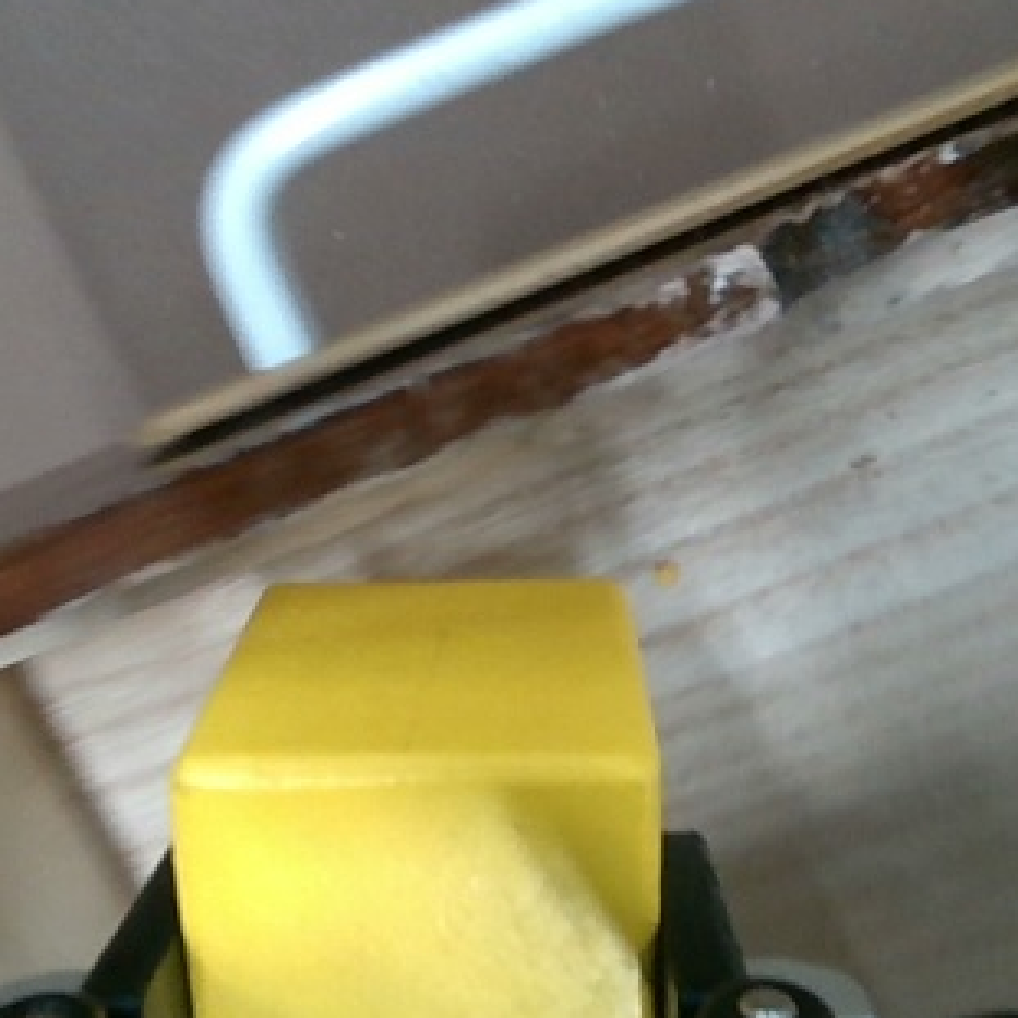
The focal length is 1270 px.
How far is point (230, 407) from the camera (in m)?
0.156
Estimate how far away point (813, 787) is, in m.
0.215
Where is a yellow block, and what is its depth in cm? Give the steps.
Location: (420, 790)
Endpoints: (178, 872), (656, 872)
Size in pixels = 656 - 178 = 478 px
Actual size ≈ 4.8 cm
Distance from the camera = focal length × actual size / size in pixels = 1270 × 4.8 / 478 = 12.8 cm
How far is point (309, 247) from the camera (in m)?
0.299
